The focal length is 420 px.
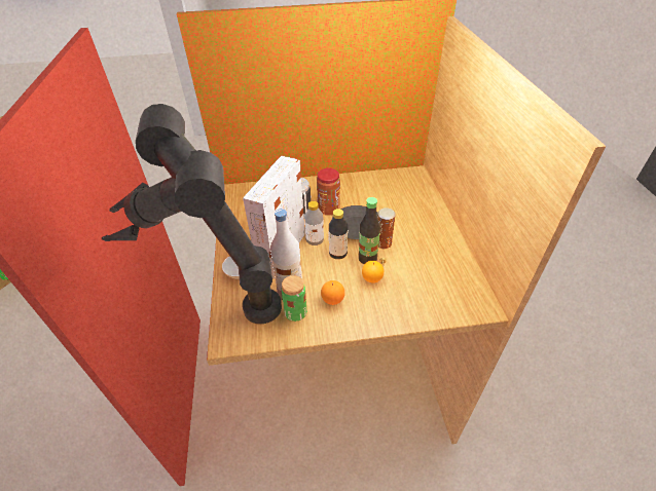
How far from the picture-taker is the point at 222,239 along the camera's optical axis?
95.1 centimetres

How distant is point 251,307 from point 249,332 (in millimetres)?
66

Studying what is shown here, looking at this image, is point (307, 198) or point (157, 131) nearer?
point (157, 131)

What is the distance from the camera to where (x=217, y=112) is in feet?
4.717

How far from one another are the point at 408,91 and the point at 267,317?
92.8cm

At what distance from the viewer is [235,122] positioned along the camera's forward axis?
57.98 inches

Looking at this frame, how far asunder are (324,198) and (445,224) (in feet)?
1.391

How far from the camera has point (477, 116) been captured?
120.2 centimetres

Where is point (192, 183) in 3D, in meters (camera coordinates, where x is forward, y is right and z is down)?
(0.678, -0.218, -0.100)

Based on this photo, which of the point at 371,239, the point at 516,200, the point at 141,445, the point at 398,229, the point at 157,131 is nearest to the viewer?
the point at 157,131

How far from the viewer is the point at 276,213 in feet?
3.372

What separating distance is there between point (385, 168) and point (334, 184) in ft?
1.256

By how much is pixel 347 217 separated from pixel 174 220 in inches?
67.22

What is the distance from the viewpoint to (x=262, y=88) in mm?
1403

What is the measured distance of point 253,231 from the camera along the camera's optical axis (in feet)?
3.817

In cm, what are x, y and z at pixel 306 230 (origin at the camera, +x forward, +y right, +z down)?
(134.5, -6.7, -4.8)

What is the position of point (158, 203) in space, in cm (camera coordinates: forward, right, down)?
(75.2, -30.2, -7.4)

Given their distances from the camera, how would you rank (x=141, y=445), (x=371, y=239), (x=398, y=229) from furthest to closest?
(x=141, y=445) > (x=398, y=229) > (x=371, y=239)

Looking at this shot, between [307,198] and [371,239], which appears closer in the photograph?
[371,239]

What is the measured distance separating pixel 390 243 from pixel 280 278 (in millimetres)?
396

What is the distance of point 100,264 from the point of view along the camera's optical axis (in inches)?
44.32

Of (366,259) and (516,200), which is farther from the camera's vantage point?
(366,259)

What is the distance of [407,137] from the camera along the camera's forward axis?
1609 mm
